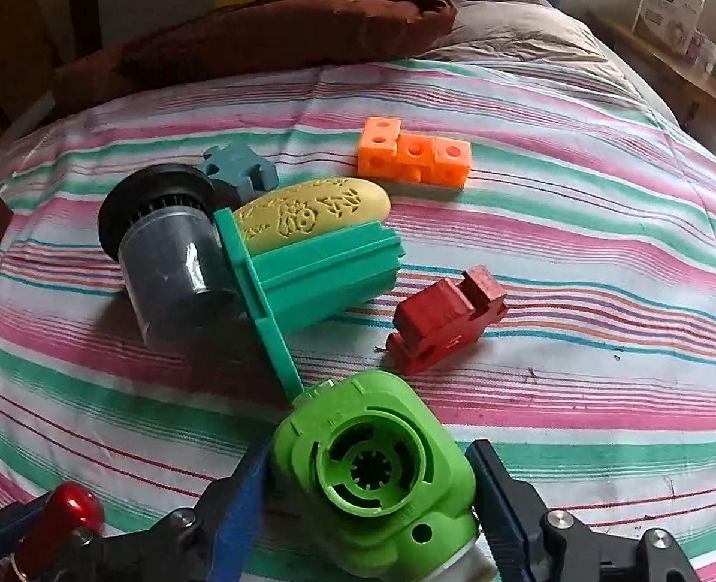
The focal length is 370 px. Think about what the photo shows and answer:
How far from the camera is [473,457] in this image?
9.9 cm

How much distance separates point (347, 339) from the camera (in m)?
0.147

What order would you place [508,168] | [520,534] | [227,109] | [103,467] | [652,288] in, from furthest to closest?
1. [227,109]
2. [508,168]
3. [652,288]
4. [103,467]
5. [520,534]

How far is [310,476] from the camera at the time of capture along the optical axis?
0.086 m

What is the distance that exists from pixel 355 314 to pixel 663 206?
0.791 ft

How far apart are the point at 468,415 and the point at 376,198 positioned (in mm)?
99

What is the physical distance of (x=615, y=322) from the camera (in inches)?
5.81

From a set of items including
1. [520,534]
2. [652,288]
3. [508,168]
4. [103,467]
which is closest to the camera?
[520,534]

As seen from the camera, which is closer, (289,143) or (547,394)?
(547,394)

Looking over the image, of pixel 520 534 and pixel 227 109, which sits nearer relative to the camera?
pixel 520 534

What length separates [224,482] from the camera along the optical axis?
8.7 cm

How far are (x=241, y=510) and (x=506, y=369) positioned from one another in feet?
0.363

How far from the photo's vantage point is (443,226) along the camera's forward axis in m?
0.180

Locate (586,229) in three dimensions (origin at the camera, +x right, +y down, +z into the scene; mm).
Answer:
(130, -40, 181)

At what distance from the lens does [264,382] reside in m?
0.136

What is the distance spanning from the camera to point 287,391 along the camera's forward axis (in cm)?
11.6

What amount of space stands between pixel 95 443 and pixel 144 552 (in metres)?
0.093

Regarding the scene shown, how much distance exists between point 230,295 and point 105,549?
9.6cm

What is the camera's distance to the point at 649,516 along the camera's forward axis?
0.095m

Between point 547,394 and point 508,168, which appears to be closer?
point 547,394

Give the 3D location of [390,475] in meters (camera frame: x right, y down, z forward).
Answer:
(0.008, 0.047, 0.087)

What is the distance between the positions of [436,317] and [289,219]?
75 mm

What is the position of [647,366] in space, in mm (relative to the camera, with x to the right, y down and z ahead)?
(139, 30, 134)
